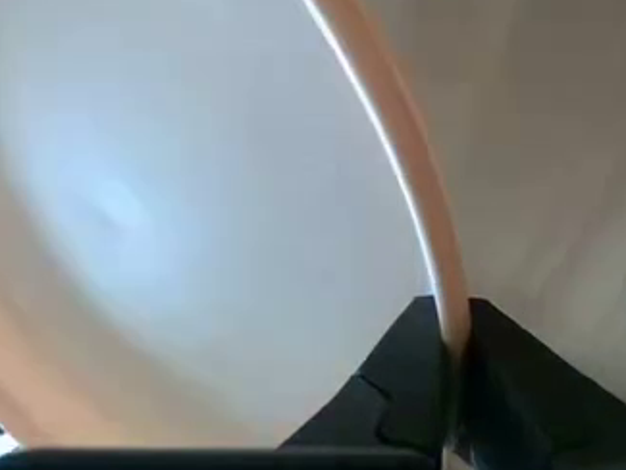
(1) Estimate depth: pixel (542, 8).
Solution: 210 mm
(2) Estimate depth: pixel (603, 442).
Solution: 57 mm
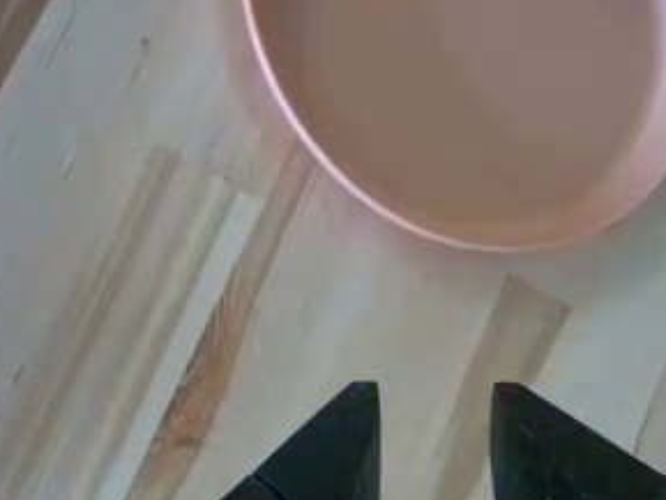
(3) Estimate depth: pixel (420, 330).
Solution: 269 mm
(4) Estimate depth: pixel (137, 215).
Solution: 245 mm
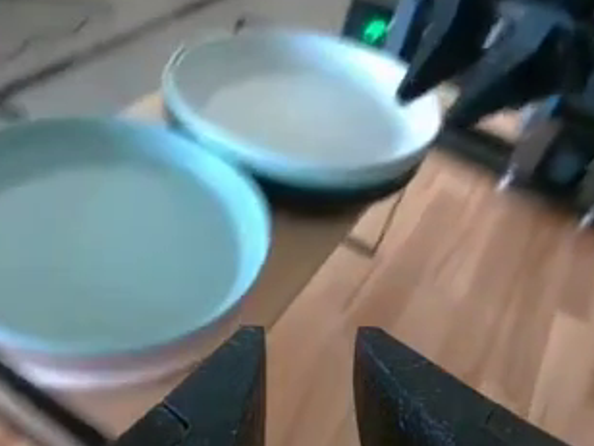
(5) Estimate depth: pixel (330, 207).
Solution: 438 mm
(6) Estimate depth: pixel (278, 387).
Solution: 497 mm
